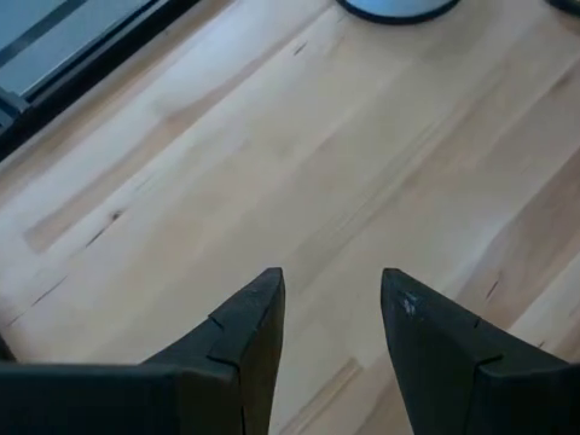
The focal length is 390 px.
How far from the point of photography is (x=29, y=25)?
1568mm

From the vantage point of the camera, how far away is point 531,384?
47 millimetres

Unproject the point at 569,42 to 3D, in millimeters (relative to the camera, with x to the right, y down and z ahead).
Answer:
(218, -136, 296)

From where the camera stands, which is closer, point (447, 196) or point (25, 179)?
point (447, 196)

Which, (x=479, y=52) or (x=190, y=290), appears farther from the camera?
(x=479, y=52)

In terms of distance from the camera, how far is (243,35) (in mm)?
339

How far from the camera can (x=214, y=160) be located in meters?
0.31

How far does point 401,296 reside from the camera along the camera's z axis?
8.7 centimetres

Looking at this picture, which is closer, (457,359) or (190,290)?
(457,359)

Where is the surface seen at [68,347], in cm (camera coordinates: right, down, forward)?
(-15.6, 9.1, 27.7)

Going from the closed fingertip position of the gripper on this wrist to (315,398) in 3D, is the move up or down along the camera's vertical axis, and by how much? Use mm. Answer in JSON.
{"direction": "down", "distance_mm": 94}

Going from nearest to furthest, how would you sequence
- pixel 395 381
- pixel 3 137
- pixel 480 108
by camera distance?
pixel 395 381
pixel 480 108
pixel 3 137

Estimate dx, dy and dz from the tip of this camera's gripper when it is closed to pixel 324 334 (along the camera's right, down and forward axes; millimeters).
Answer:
(10, 57, 147)

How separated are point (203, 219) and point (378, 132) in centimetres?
14.7

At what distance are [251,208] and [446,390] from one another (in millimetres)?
231

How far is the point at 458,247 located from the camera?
0.26 meters

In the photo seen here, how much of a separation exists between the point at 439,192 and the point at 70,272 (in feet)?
0.90

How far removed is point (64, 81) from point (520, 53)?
0.37 meters

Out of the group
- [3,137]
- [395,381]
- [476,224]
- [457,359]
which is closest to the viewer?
[457,359]

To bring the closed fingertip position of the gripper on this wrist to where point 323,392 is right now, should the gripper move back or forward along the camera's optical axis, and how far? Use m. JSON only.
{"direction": "forward", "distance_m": 0.136}

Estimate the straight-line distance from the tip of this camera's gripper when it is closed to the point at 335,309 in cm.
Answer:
15.7

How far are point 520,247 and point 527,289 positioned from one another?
0.03m

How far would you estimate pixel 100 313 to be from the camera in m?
0.28

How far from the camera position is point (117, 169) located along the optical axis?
12.40 inches

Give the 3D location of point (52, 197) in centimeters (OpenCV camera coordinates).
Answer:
(-18.9, -1.6, 31.5)

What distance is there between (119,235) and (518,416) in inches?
11.59

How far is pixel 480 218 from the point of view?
0.27m
